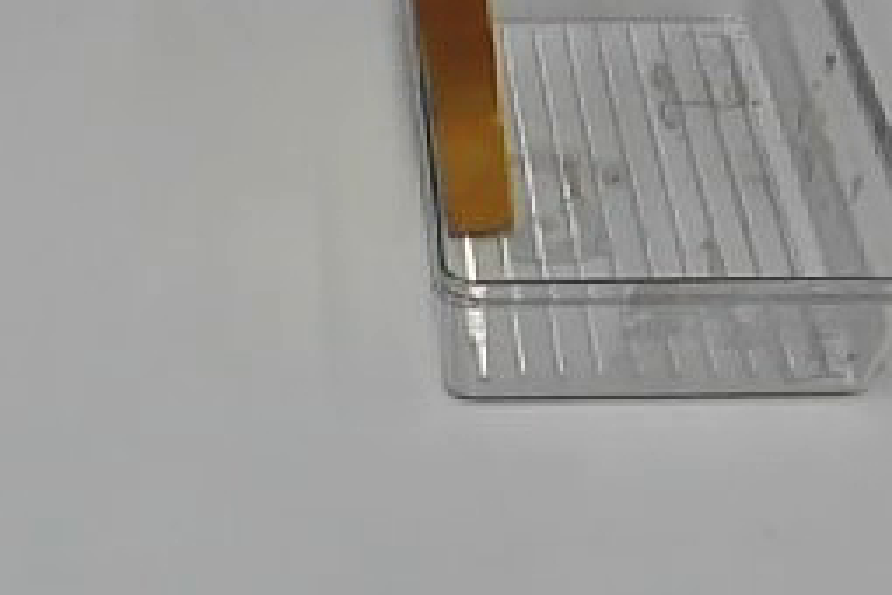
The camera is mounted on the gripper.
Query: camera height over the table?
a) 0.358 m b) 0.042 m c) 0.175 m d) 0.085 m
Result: a
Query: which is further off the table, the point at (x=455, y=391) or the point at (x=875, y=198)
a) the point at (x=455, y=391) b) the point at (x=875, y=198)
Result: b
